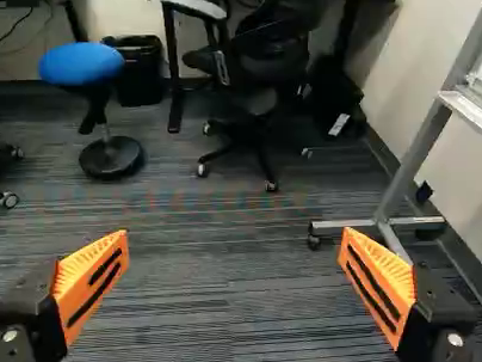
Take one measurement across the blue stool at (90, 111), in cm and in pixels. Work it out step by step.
Actual size ≈ 59.8 cm
Opposite edges: (76, 44), (105, 178)
Size in pixels = √((105 − 76)² + (178 − 44)²) = 137 px
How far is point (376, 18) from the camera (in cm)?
158.6
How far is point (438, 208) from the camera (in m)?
1.189
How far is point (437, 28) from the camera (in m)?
1.179
